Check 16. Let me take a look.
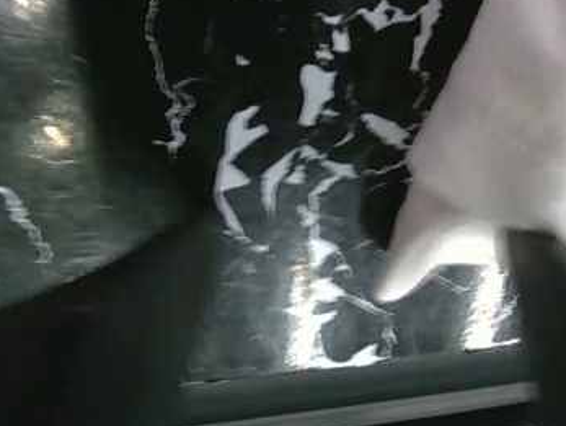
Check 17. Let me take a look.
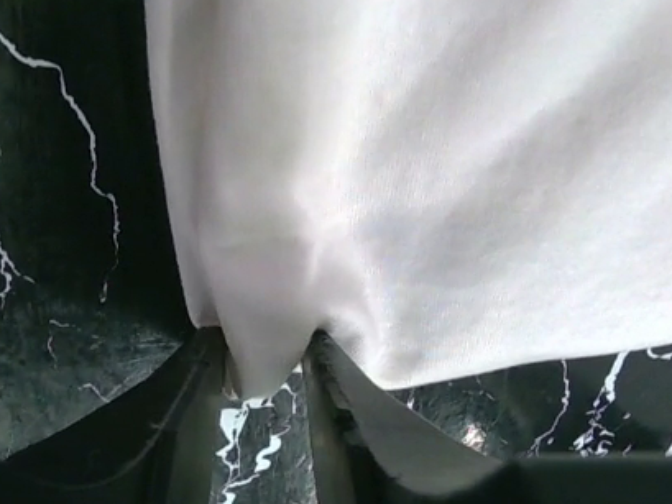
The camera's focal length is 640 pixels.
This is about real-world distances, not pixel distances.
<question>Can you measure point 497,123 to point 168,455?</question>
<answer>100 mm</answer>
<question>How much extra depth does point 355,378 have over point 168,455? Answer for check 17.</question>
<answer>28 mm</answer>
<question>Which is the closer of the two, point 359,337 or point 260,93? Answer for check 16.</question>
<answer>point 260,93</answer>
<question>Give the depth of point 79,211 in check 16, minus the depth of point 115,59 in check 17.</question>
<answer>39 mm</answer>
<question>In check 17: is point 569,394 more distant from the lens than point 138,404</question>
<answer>yes</answer>
